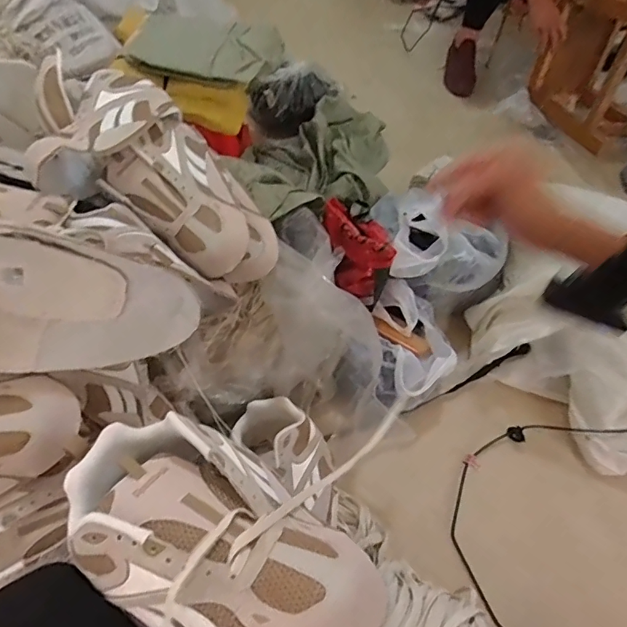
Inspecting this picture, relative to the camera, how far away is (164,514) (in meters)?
0.34

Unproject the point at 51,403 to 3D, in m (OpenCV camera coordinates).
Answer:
(-0.275, 0.095, 0.479)

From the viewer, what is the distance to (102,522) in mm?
312

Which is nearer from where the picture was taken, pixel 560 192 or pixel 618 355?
pixel 618 355

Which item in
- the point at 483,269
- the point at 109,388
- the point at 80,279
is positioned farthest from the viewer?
the point at 483,269

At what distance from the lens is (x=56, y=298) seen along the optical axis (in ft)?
1.64

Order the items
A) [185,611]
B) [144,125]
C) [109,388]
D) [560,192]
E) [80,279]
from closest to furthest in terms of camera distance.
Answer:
[185,611] < [80,279] < [109,388] < [144,125] < [560,192]

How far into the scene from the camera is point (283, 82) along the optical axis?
3.899ft

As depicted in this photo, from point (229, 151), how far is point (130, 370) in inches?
23.04

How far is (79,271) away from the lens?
49.2 centimetres

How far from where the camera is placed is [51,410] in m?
0.48

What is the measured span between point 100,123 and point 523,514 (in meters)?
0.88

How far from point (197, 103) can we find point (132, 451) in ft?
2.37

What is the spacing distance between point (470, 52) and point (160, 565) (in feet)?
5.04

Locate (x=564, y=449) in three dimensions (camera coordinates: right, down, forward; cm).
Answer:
(44.1, 24.0, 81.1)

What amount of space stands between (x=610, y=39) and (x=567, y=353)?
888mm

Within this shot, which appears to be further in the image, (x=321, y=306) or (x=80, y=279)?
(x=321, y=306)

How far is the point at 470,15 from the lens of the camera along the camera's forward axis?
1357 mm

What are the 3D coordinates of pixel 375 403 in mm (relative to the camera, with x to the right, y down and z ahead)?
(88, 131, 663)

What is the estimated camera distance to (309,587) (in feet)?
1.01

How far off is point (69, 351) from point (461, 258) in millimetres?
624

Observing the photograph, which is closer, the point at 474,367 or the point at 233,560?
the point at 233,560

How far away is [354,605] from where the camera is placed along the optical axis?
302 millimetres
